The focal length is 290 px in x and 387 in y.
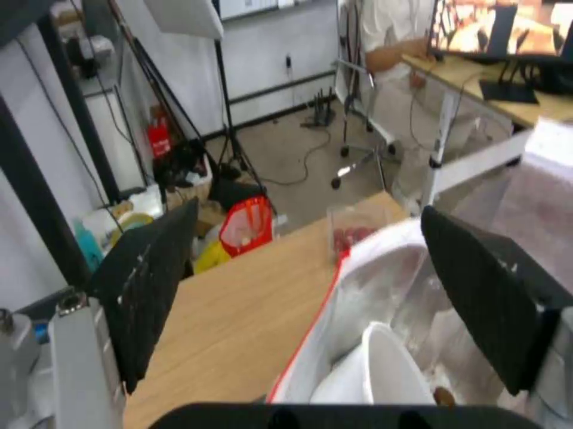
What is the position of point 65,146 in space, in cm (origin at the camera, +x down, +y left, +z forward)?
(-18.7, 78.5, 102.8)

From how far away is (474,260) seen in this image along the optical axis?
97mm

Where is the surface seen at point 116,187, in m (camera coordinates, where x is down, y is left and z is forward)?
(-0.086, 0.705, 1.205)

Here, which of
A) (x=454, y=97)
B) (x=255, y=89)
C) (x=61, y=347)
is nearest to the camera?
(x=61, y=347)

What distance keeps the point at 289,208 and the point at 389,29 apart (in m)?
1.038

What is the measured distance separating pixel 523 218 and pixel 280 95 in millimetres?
2657

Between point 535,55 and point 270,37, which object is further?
point 270,37

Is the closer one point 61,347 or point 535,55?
point 61,347

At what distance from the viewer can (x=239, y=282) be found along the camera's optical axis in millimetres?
644

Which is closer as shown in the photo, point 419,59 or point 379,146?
point 419,59

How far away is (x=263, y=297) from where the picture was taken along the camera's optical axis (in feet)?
2.009

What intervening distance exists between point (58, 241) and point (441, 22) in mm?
1292

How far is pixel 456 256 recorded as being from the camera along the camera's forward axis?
4.14 inches

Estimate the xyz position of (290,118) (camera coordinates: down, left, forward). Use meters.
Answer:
(-0.738, -0.062, 2.939)

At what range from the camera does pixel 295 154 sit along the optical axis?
2511 mm

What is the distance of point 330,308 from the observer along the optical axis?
26.4 centimetres

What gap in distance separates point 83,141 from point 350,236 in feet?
3.628

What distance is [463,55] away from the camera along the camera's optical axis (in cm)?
107.0

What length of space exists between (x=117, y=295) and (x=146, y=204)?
45.48 inches

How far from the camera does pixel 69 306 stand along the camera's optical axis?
72 millimetres

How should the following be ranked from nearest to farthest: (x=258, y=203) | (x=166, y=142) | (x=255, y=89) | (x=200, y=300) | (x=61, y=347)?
(x=61, y=347) → (x=200, y=300) → (x=258, y=203) → (x=166, y=142) → (x=255, y=89)

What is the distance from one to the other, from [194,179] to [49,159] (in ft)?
4.083

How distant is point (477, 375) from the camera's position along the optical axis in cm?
38.0
